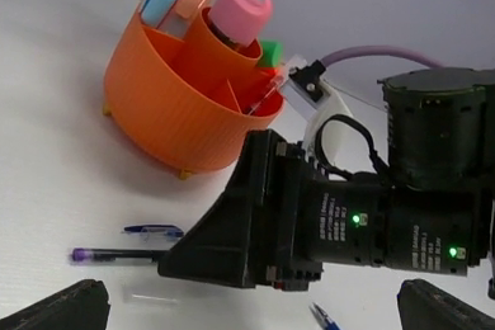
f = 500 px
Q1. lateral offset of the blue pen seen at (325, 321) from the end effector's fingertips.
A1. 0.056 m right.

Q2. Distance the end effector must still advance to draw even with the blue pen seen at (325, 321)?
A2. Approx. 0.145 m.

